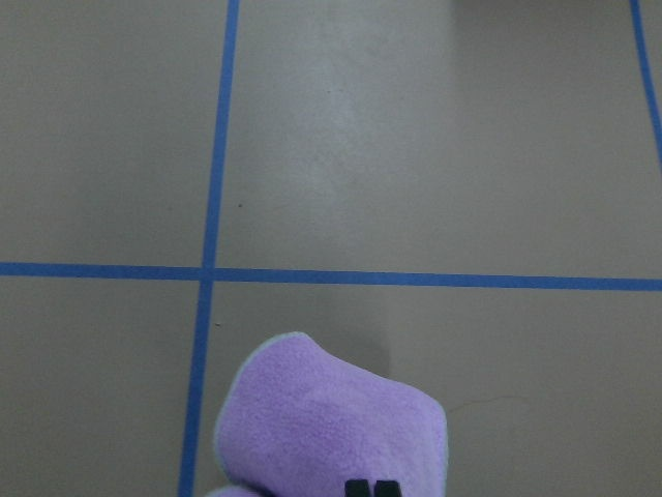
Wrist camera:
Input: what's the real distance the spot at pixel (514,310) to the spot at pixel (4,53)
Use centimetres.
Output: 46.6 centimetres
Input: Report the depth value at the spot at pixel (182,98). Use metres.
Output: The depth is 0.399 metres.
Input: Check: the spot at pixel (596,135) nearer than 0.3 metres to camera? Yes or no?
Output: no
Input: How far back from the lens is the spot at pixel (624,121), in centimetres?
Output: I'd say 44.0 centimetres.
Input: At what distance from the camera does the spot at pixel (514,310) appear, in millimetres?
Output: It's 378 millimetres away.
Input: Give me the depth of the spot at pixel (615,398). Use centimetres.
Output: Close to 36.7 centimetres.
